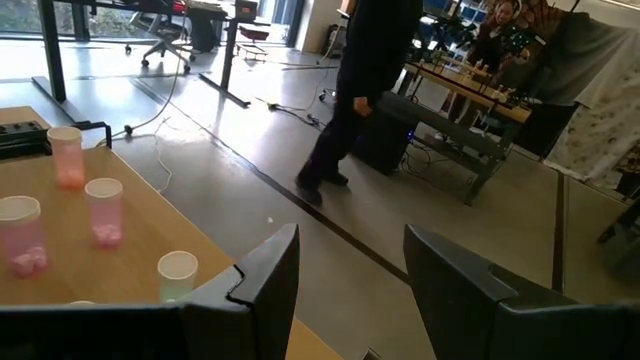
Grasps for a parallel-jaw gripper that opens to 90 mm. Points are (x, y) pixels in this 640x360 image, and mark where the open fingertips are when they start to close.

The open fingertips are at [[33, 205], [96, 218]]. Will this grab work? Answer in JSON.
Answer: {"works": false, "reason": "finger_hits_object"}

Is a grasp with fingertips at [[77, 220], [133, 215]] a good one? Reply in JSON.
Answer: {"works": true}

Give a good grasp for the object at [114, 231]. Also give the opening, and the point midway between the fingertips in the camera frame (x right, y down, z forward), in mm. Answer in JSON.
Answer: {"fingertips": [[72, 218], [137, 211]], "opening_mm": 48, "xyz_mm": [-194, 30, 283]}

